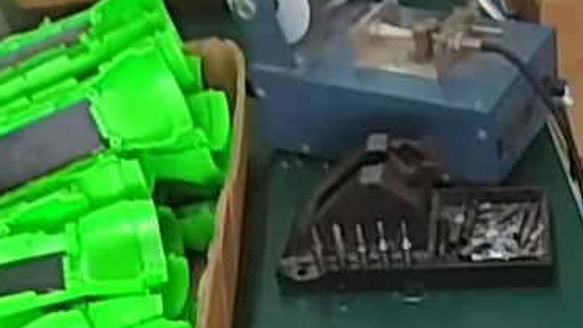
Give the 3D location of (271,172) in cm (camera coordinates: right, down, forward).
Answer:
(-1.3, 0.6, 67.8)

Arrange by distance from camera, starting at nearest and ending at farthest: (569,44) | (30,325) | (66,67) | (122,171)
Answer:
(30,325) < (122,171) < (66,67) < (569,44)

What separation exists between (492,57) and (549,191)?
9.3 centimetres

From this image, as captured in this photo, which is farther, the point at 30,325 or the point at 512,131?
the point at 512,131

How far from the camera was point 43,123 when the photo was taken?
1.753 feet

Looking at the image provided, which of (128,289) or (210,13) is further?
(210,13)

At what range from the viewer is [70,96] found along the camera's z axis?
0.53 m

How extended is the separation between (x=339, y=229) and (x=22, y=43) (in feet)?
0.75

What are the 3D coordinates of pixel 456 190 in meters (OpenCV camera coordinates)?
(0.103, 0.016, 0.588)

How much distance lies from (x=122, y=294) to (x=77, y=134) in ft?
0.38

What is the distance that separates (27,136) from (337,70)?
0.648 feet

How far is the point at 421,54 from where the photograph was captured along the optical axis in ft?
2.01

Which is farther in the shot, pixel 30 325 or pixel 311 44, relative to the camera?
pixel 311 44

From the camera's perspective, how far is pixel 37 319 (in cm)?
45.3

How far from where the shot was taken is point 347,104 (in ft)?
2.04

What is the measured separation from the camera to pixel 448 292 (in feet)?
1.76

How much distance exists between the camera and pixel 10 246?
47.8cm

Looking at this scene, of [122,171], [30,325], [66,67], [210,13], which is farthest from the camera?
[210,13]

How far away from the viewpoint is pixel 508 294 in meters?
0.53

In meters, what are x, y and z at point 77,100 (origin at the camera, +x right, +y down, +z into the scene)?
(-0.114, -0.034, 0.530)

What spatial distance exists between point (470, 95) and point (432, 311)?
136mm

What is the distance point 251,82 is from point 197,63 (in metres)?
0.04

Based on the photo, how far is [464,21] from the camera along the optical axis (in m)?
0.62
